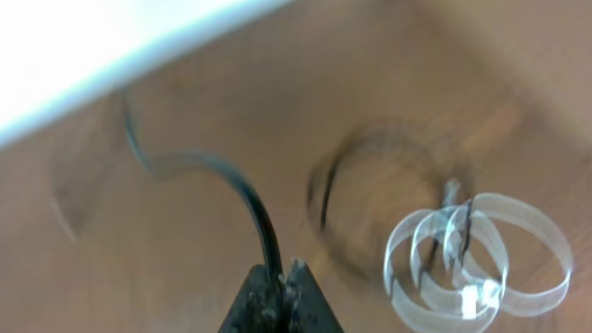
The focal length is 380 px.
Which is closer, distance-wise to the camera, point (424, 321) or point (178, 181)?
point (424, 321)

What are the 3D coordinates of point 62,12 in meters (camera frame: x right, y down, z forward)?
(-0.236, -0.156, 0.369)

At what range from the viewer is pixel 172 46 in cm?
49.9

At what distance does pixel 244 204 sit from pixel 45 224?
233 mm

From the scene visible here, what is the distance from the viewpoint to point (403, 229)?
17.58 inches

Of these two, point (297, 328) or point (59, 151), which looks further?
point (59, 151)

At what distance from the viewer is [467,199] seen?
0.465 m

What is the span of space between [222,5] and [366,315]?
16.52 inches

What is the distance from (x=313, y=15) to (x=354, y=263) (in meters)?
0.363

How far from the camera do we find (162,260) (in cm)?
41.6

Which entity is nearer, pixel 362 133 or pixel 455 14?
pixel 362 133

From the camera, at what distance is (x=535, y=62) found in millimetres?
516

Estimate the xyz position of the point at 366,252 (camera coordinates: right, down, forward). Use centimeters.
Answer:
(7.9, 9.7, 43.3)

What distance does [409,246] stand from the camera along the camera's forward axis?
439mm

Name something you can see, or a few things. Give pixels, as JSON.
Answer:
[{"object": "thin black cable", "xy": [256, 209]}, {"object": "coiled white cable", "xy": [473, 267]}]

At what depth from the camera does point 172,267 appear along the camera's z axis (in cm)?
41.4

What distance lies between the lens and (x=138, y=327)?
0.388 metres

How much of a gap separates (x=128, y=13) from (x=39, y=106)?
15.8cm
